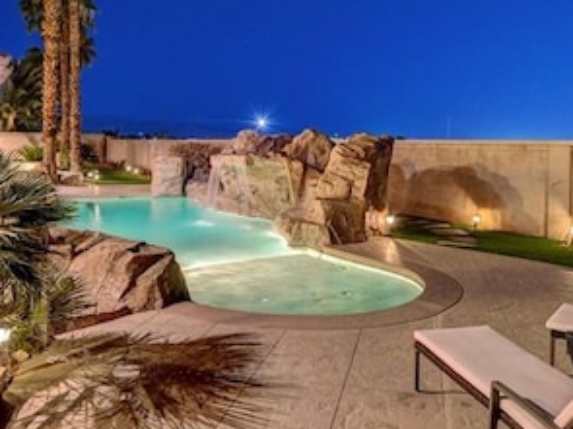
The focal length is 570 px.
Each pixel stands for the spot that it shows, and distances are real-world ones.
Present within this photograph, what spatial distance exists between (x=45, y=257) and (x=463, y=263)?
22.6ft

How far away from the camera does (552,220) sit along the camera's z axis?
13.5 meters

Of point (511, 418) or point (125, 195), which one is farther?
point (125, 195)

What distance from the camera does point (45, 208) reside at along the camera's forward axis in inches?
192

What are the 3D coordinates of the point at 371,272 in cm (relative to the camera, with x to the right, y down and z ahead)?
(141, 92, 975)

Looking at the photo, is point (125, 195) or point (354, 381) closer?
point (354, 381)

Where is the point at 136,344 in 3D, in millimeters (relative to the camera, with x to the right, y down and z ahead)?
(-1442, 1208, 5585)

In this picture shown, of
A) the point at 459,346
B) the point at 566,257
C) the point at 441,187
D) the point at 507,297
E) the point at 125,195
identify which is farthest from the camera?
the point at 125,195

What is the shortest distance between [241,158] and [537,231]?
802 centimetres

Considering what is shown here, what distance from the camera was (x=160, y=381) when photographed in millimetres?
4777

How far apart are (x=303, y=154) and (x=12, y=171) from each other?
35.1ft

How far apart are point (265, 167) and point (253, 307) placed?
798 centimetres

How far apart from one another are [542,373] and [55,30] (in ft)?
60.5

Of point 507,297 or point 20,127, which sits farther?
point 20,127

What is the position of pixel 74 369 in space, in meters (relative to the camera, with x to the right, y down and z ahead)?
(-1.80, 1.28, 4.95)

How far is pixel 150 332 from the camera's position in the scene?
593cm

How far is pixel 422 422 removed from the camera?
13.8 feet

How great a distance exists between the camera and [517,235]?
45.6ft

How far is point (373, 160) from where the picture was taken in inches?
530

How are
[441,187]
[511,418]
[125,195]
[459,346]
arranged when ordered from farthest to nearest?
1. [125,195]
2. [441,187]
3. [459,346]
4. [511,418]

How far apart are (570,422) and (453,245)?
912 cm

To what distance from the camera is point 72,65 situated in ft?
76.4

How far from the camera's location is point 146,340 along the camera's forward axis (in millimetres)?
5704
